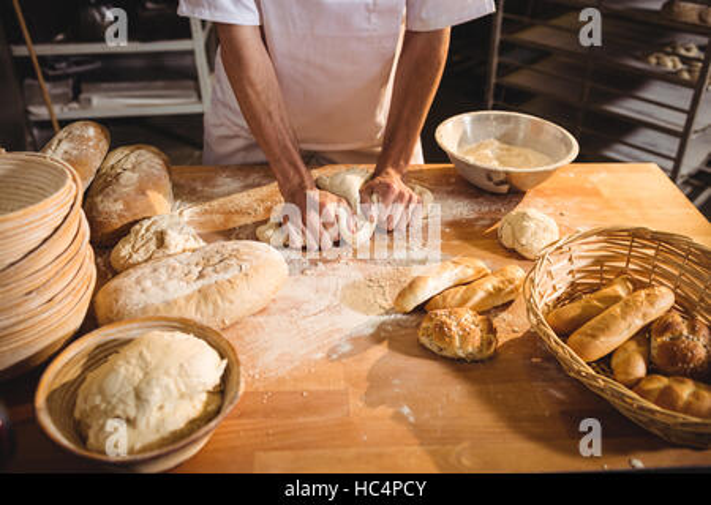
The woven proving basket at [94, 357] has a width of 23.1 centimetres.
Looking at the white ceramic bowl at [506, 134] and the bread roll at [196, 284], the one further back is the white ceramic bowl.
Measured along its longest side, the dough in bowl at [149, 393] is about 17.3 centimetres.
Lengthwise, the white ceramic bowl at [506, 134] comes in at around 25.4 centimetres.
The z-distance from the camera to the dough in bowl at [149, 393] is 84.8 centimetres.
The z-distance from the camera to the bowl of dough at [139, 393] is 85.0 centimetres.
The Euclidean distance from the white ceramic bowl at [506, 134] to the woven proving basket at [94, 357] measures 84.1 centimetres.
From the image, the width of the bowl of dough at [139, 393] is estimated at 22.9 centimetres.
